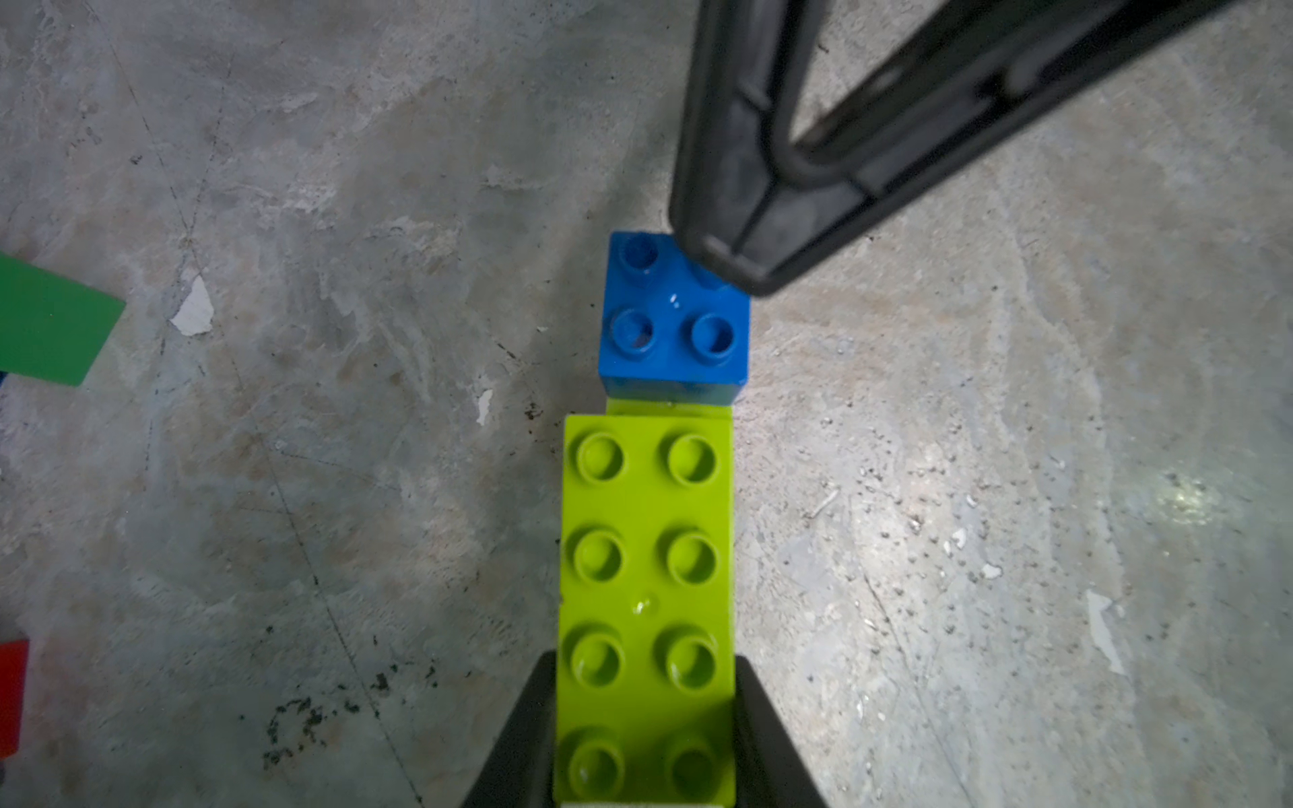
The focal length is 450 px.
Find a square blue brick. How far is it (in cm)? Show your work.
Pixel: (675, 318)
Opposite edges: (602, 313), (749, 323)
Size in the image = √((749 − 602)² + (323 − 313)²) = 147 px
Actual size ≈ 3.1 cm
Distance = focal length × actual size ÷ size in the image = 450 × 3.1 ÷ 147 = 9.5 cm
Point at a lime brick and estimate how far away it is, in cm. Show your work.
Pixel: (644, 644)
Opposite edges: (560, 607), (731, 611)
Size in the image = √((731 − 560)² + (611 − 607)²) = 171 px
Actual size ≈ 3.0 cm
Distance = focal length × actual size ÷ size in the image = 450 × 3.0 ÷ 171 = 7.9 cm
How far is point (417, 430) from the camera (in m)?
0.154
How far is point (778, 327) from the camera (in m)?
0.156
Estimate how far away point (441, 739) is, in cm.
13.7
